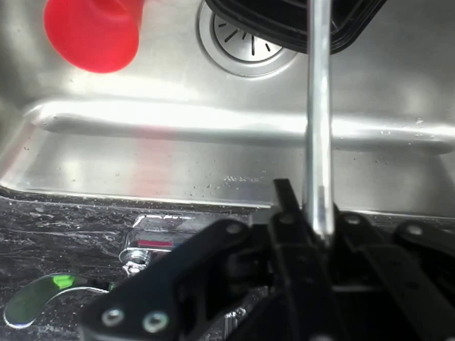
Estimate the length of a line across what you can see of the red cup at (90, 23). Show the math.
True span ≈ 7.7 cm
Endpoints: (44, 23), (141, 23)
Span in pixels = 141 - 44 = 97 px
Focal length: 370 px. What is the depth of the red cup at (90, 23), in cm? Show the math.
Depth = focal length * true span / span in pixels = 370 * 7.7 / 97 = 29.4 cm
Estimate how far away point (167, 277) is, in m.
0.096
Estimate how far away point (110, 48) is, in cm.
32.8
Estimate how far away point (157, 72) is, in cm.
42.9
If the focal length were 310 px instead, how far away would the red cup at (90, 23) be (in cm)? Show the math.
Depth = focal length * true span / span in pixels = 310 * 7.7 / 97 = 24.6 cm
